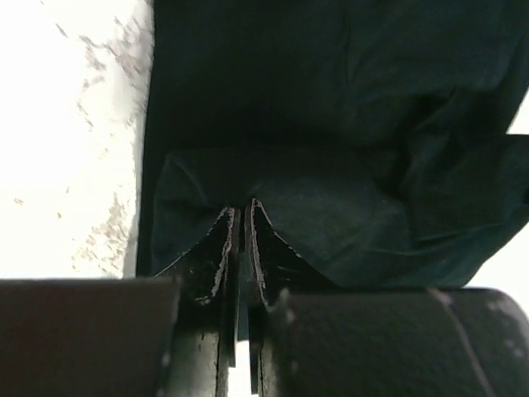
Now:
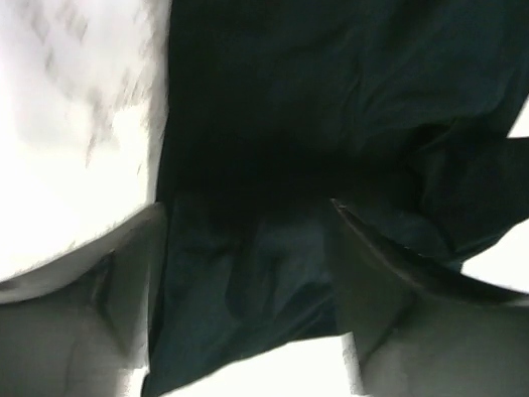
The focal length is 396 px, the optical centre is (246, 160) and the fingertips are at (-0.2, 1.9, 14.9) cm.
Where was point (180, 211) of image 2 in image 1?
[170, 168]
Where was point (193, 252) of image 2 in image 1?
[181, 208]
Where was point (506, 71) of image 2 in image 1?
[507, 44]
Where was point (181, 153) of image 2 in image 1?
[168, 109]
